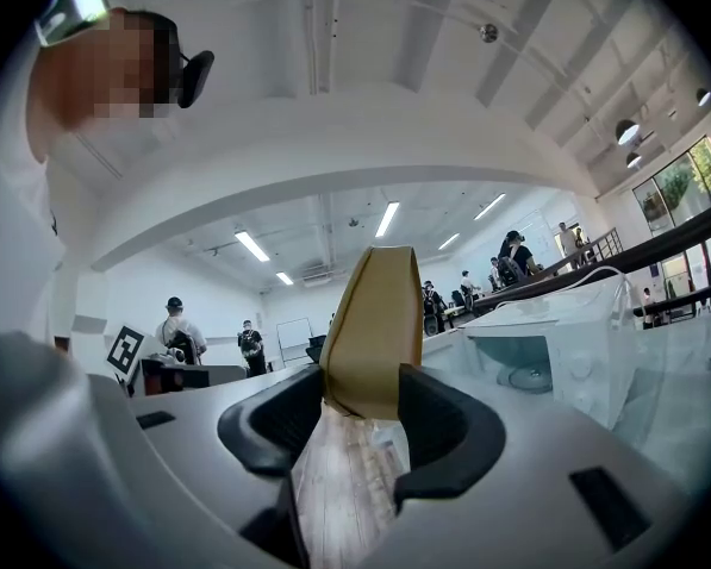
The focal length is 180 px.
[request] i need the depth for pixel x=328, y=201
(in meters)
[reply] 3.29 metres
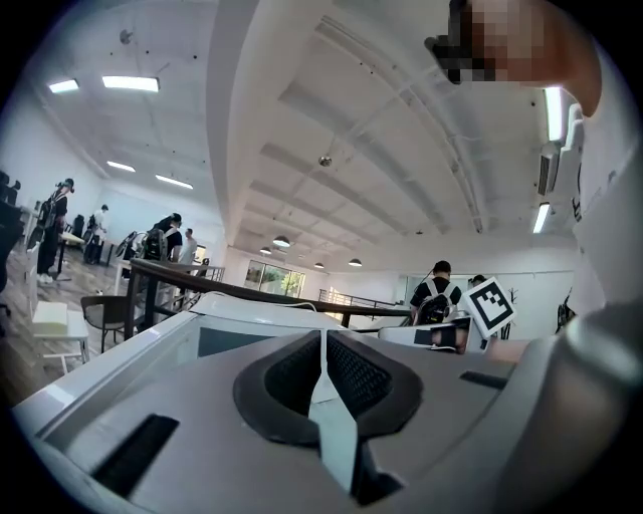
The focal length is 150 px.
[request] i need the depth for pixel x=292, y=147
(in meters)
[reply] 2.83 metres
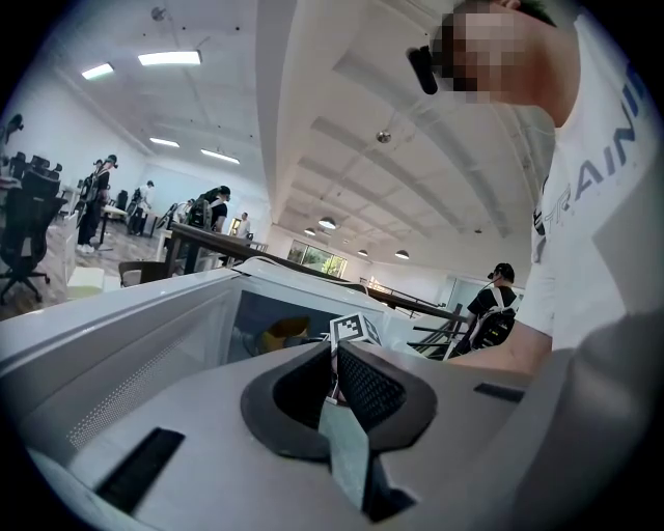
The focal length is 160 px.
[request] i need the depth for pixel x=349, y=156
(in meters)
[reply] 3.43 metres
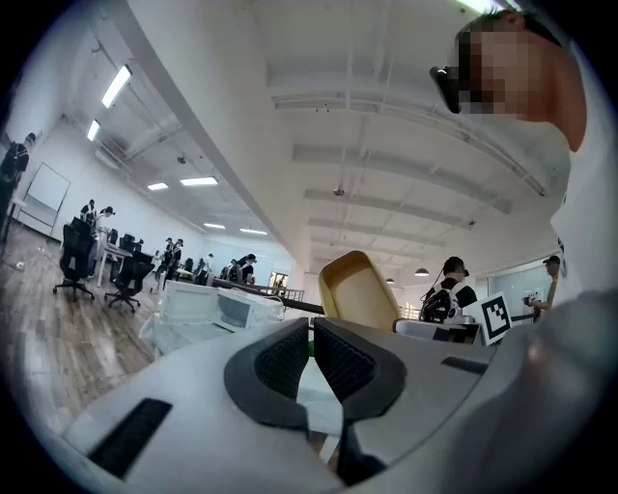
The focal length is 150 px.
[request] i need the depth for pixel x=394, y=125
(in meters)
[reply] 1.74 metres
